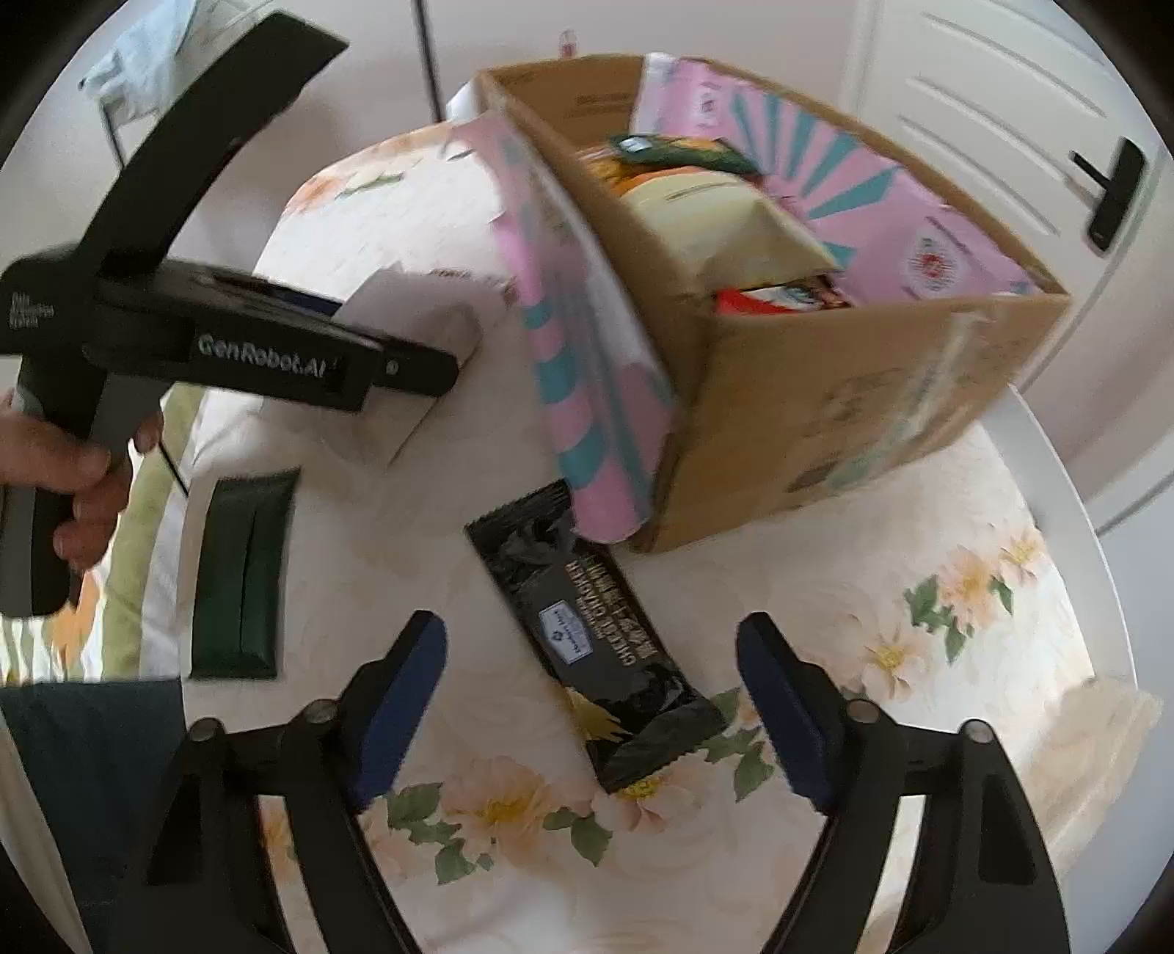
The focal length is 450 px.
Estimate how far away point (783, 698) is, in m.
0.079
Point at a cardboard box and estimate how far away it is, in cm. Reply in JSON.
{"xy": [865, 412], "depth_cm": 9.2}
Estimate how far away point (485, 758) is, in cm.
11.9
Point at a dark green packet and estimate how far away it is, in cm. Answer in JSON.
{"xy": [238, 580], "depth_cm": 13.7}
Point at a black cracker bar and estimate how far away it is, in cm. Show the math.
Location: (593, 632)
Edge pixels: (539, 660), (641, 605)
Size in pixels = sqrt((641 - 539)**2 + (660 - 605)**2) = 116 px
Real size ~ 3.5 cm
Depth = focal length * real size / size in pixels = 450 * 3.5 / 116 = 13.6 cm
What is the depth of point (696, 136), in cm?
25.7
